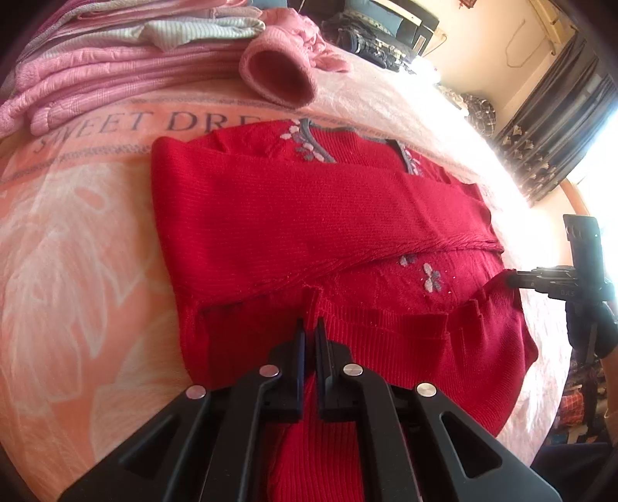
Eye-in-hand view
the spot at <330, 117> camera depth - 29.4 centimetres
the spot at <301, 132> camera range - 23.7 centimetres
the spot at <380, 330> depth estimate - 15.4 centimetres
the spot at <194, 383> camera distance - 10.6 centimetres
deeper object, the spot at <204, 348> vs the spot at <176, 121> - The spot at <176, 121>
